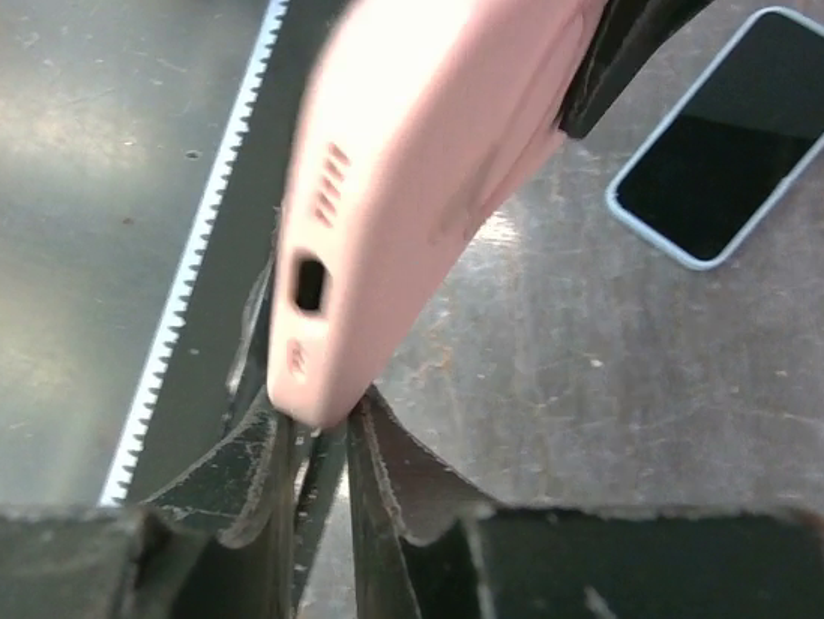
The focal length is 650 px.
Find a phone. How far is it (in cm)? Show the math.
Position in the image: (787, 80)
Opposite edges: (689, 88), (795, 179)
Size in pixels = √((795 − 689)² + (179 − 88)²) = 140 px
Physical size ≈ 7.8 cm
Depth = focal length × physical size ÷ size in pixels = 650 × 7.8 ÷ 140 = 36.2 cm
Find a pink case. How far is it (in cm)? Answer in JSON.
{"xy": [460, 38], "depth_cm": 7.4}
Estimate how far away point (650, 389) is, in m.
0.368
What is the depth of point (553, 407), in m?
0.379
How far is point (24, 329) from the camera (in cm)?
46.5
